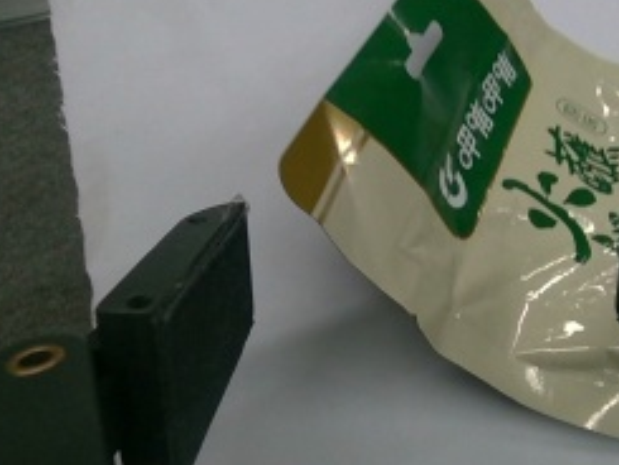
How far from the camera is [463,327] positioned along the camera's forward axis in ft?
0.444

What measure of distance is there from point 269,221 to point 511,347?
0.072m

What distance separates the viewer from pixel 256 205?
0.514 feet

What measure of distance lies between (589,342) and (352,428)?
62 millimetres

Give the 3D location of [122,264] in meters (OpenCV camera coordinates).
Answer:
(-0.048, 0.008, 0.150)

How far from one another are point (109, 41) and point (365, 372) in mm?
141

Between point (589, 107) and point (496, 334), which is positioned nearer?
point (496, 334)

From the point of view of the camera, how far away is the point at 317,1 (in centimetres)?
20.0

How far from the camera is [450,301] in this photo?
0.137 metres

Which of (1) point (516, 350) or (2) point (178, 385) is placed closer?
(2) point (178, 385)

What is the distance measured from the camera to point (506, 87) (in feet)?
0.528

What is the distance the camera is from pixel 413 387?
0.423 ft

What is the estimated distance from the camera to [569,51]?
0.596 feet

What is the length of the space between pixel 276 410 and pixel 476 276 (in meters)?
0.060

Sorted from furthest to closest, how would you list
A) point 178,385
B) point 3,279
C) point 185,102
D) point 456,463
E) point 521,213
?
point 3,279, point 185,102, point 521,213, point 456,463, point 178,385

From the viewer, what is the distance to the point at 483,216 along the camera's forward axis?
5.93 inches

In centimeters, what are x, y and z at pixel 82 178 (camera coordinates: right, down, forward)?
(-6.4, -1.6, 16.4)

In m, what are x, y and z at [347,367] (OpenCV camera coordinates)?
(0.009, 0.032, 0.133)

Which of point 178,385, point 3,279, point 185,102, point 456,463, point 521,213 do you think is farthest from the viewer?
point 3,279

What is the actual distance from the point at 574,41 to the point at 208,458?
0.176m

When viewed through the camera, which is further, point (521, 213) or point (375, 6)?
point (375, 6)

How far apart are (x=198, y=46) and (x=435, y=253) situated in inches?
4.41

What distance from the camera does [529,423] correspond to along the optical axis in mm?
123
